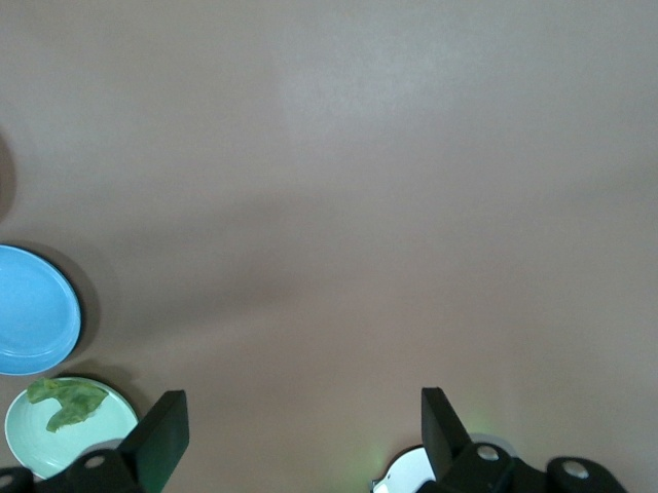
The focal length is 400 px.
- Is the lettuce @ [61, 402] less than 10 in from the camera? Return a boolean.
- false
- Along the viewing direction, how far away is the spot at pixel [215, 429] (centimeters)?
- 64.8 cm
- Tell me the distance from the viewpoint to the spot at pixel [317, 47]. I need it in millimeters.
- 499 mm
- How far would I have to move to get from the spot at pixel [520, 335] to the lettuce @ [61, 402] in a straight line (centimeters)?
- 71.3 cm
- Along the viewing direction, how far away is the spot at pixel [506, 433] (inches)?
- 26.8 in
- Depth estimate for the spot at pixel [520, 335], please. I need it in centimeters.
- 62.8 cm
